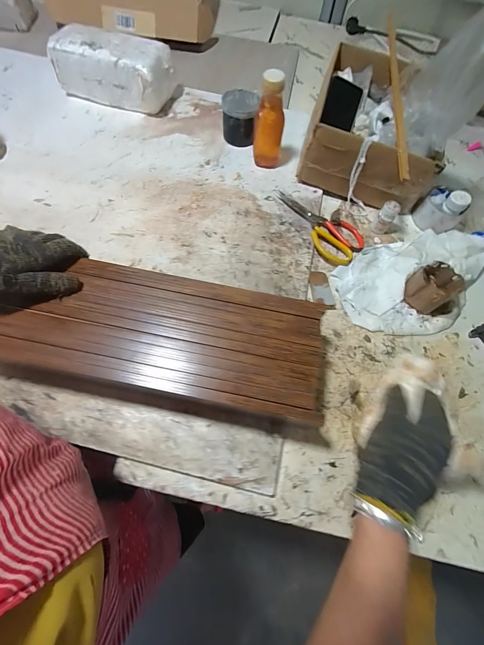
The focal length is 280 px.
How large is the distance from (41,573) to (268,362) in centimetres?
24.9

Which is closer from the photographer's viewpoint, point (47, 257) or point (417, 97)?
point (47, 257)

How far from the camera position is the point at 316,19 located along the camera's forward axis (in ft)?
2.872

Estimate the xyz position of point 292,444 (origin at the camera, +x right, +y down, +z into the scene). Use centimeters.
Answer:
(7.3, 17.1, 40.3)

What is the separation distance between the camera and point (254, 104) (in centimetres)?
58.9

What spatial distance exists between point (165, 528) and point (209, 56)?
116.8 centimetres

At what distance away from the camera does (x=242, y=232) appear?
21.06 inches

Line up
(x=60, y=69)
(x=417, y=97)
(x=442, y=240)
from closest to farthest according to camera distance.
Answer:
(x=417, y=97)
(x=442, y=240)
(x=60, y=69)

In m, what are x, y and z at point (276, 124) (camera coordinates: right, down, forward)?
(0.069, -0.395, 0.541)

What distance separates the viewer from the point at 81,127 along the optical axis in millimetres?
640

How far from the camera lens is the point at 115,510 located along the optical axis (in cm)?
38.5

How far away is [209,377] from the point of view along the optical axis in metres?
0.333

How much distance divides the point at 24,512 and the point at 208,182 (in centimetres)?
58.0

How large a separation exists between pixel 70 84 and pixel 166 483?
87.3 cm

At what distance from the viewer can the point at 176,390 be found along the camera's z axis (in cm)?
32.7

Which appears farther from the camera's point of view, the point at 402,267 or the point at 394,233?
the point at 394,233

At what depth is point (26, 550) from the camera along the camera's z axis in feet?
0.585

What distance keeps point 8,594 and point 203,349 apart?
0.771ft

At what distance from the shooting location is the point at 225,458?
1.245 feet

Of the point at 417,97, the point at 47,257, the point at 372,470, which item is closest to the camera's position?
the point at 372,470

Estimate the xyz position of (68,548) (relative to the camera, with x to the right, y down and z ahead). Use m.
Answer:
(-0.116, 0.151, 0.196)

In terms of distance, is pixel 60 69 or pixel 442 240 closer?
pixel 442 240

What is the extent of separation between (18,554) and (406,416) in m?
0.321
